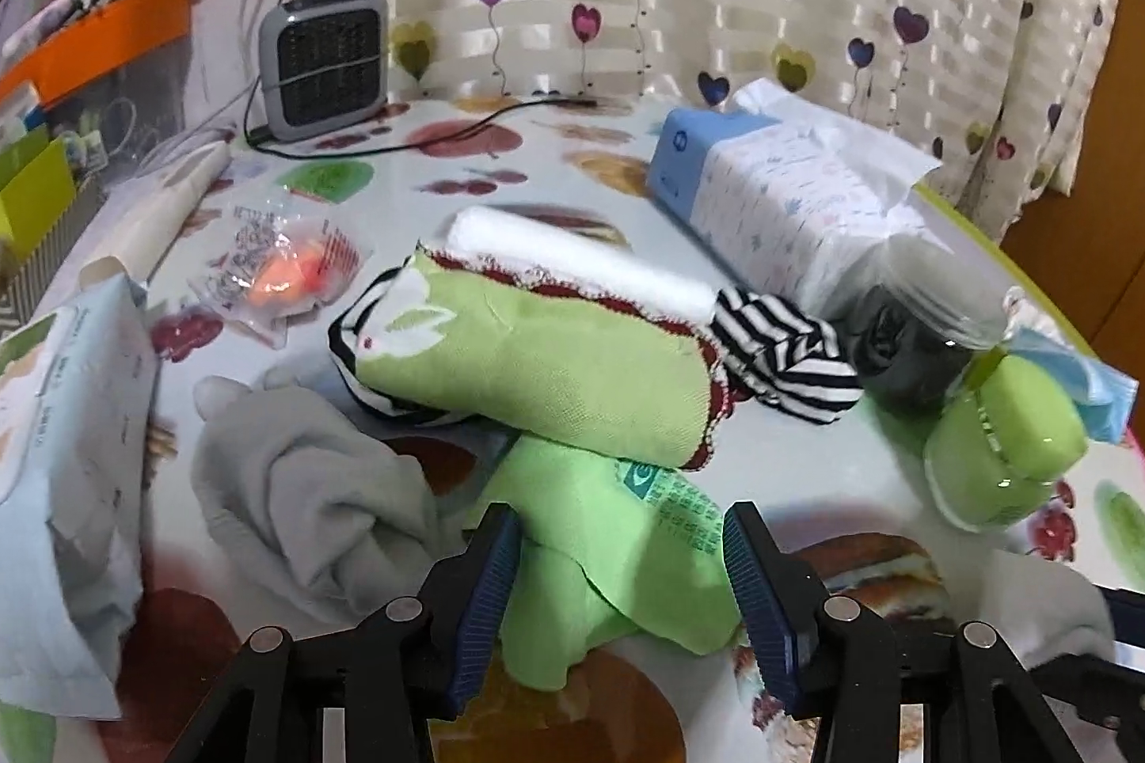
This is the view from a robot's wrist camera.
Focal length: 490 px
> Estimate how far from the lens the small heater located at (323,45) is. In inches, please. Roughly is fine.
11 in
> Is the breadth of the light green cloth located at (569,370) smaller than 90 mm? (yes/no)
yes
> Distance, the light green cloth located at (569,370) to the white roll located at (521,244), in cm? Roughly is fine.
5 cm
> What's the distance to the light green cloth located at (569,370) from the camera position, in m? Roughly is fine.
0.13 m
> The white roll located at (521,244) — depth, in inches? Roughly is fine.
6 in
